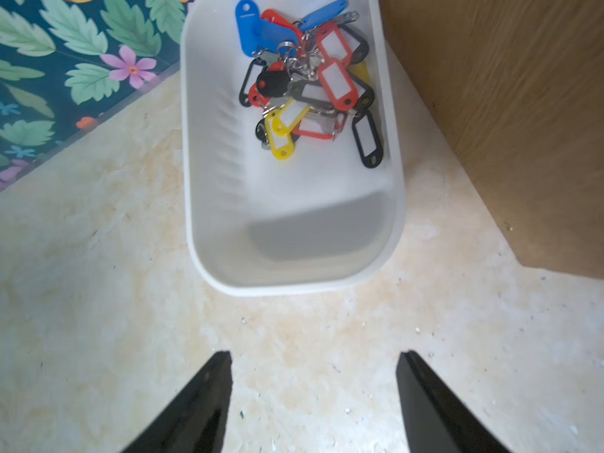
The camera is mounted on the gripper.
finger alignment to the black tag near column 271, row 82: 3.3 cm left, 9.1 cm up.
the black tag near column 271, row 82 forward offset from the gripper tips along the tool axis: 20.9 cm.
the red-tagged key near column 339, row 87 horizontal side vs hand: Right.
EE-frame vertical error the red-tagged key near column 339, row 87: 8.7 cm up.
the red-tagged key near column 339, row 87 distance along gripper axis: 17.3 cm.
